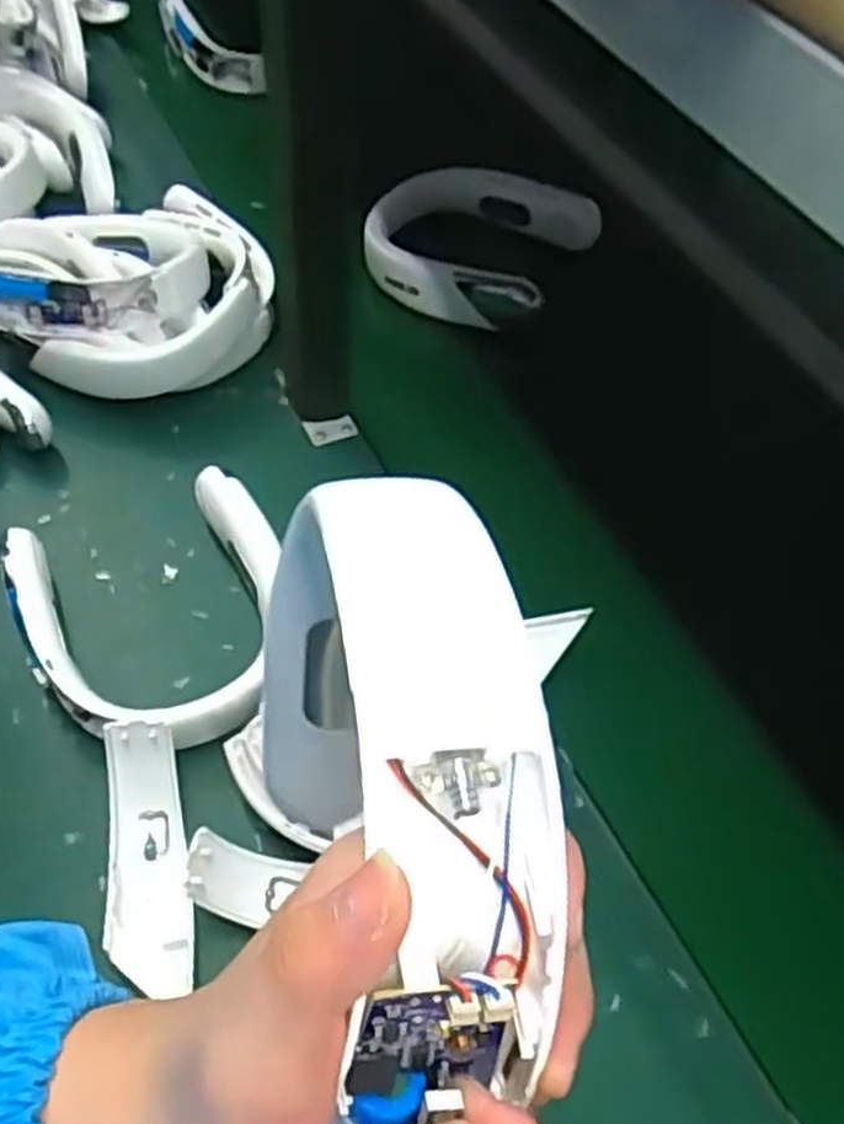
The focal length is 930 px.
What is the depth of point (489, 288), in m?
0.882
